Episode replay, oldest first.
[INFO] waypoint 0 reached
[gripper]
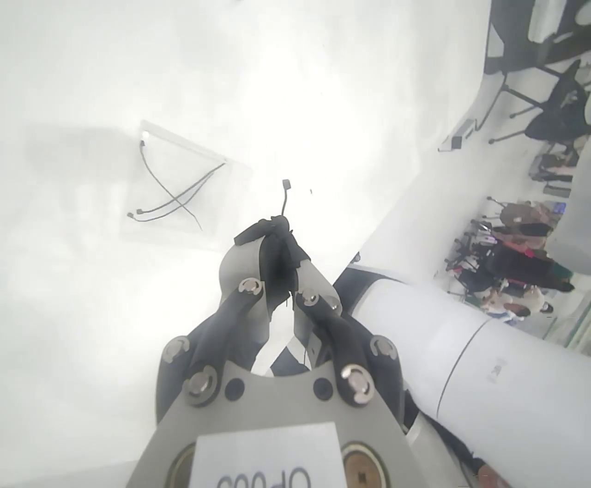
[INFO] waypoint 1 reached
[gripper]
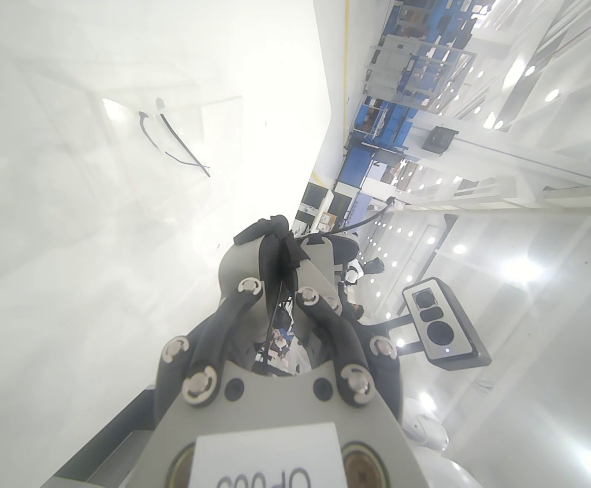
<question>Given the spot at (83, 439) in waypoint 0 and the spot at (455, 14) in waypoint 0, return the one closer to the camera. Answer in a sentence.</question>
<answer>Looking at the spot at (83, 439) in waypoint 0 and the spot at (455, 14) in waypoint 0, what sits nearer the lens is the spot at (83, 439) in waypoint 0.</answer>
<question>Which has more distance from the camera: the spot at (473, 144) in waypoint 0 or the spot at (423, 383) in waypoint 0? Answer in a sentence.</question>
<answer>Between the spot at (423, 383) in waypoint 0 and the spot at (473, 144) in waypoint 0, the more distant from the lens is the spot at (473, 144) in waypoint 0.</answer>
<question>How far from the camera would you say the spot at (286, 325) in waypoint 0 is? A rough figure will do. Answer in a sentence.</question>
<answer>Looking through the camera, the spot at (286, 325) in waypoint 0 is about 16in away.</answer>
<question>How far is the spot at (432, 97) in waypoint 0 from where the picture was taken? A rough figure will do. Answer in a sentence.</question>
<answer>Seen from the camera, the spot at (432, 97) in waypoint 0 lies at a depth of 16in.</answer>
